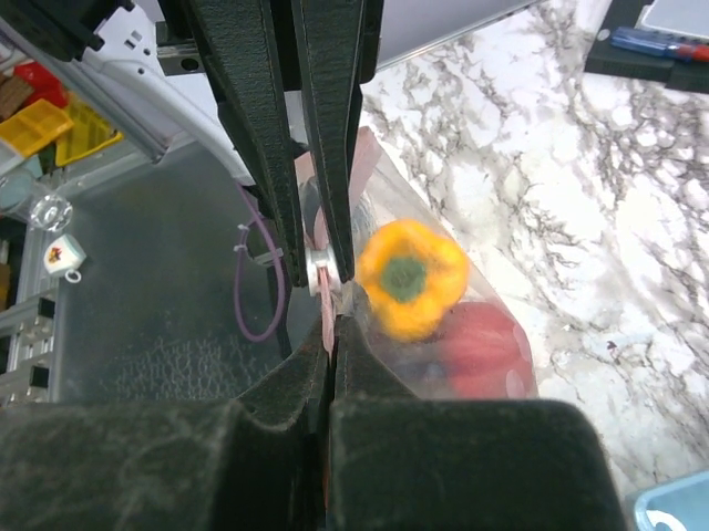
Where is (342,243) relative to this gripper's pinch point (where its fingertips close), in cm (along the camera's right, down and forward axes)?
(0.1, -2.7, -1.8)

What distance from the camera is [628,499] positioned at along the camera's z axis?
39.0 cm

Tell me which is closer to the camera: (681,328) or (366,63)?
(366,63)

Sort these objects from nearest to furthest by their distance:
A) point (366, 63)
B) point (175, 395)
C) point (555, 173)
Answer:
point (366, 63)
point (555, 173)
point (175, 395)

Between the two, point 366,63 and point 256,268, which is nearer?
point 366,63

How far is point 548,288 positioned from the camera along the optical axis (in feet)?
1.621

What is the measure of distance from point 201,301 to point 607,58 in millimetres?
647

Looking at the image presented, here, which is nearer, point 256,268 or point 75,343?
point 256,268

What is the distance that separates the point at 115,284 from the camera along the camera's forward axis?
697 mm

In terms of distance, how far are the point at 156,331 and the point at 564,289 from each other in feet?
1.819

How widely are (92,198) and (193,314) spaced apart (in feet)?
1.210

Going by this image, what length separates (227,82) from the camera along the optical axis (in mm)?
109

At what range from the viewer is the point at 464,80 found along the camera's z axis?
0.648 metres

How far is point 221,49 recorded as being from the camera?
4.10 inches

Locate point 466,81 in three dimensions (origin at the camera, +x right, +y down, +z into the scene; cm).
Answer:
(16.3, -28.1, 64.6)

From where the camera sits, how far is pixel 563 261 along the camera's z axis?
50.1 centimetres

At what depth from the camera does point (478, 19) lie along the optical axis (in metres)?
0.724

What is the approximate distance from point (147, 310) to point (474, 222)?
49.4 cm

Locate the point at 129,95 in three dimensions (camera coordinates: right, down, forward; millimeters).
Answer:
(-362, -274, 680)

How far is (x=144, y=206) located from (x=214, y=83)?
0.682 meters

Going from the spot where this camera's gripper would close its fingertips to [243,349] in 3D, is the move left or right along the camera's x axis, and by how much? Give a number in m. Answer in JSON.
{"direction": "left", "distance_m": 0.147}

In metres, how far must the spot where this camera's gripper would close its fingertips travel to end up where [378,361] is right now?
0.050

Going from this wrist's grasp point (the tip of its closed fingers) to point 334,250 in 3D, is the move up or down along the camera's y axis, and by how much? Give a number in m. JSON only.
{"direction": "up", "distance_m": 0.025}

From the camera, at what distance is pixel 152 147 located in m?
0.769

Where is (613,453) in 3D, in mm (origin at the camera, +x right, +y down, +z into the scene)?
(247, 179, 416)

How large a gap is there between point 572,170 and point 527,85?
156 mm

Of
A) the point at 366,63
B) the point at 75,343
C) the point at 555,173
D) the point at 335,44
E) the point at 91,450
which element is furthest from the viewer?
the point at 75,343
